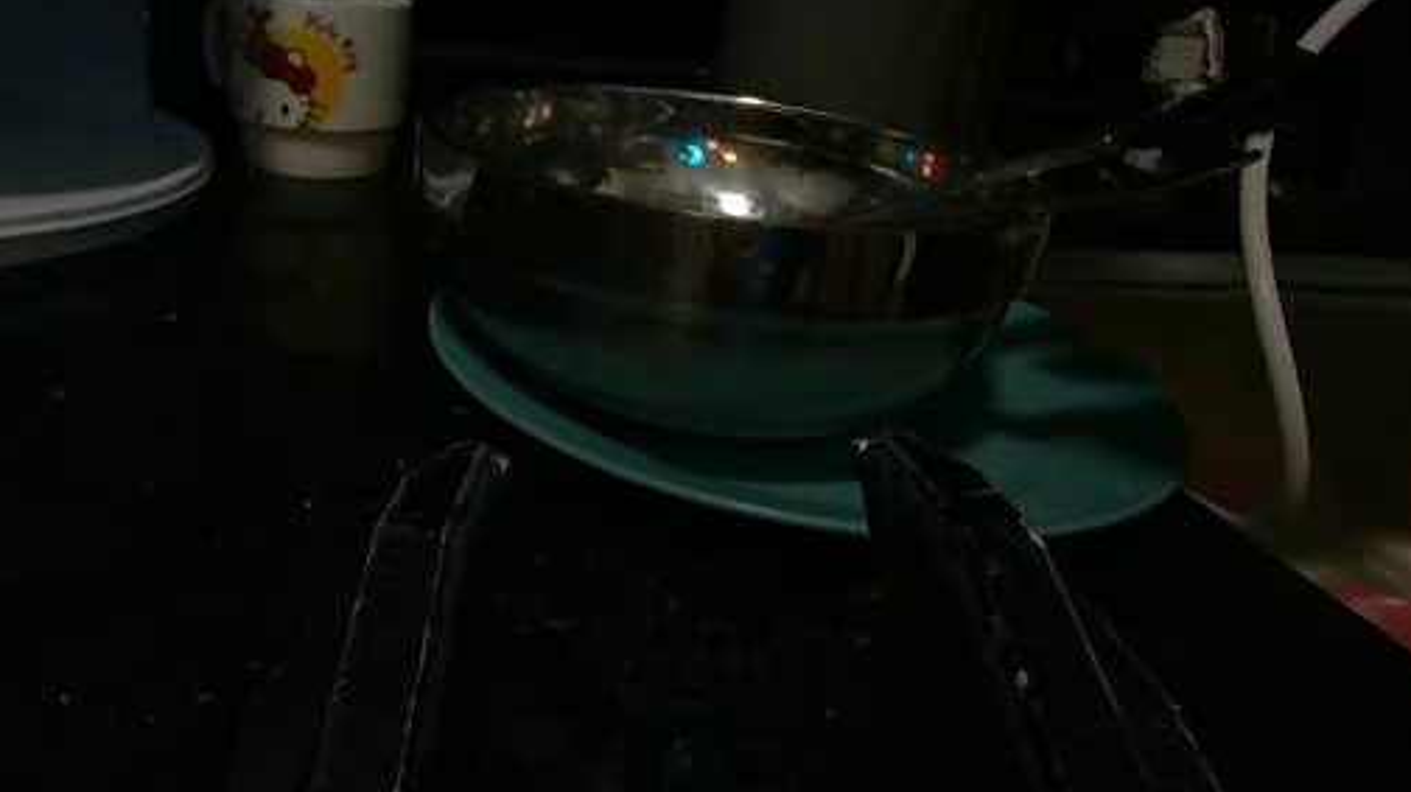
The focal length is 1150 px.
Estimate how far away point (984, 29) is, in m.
0.55
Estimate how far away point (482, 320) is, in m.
0.30
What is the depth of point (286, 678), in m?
0.08
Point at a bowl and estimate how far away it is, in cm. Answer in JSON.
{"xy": [704, 261], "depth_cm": 25.4}
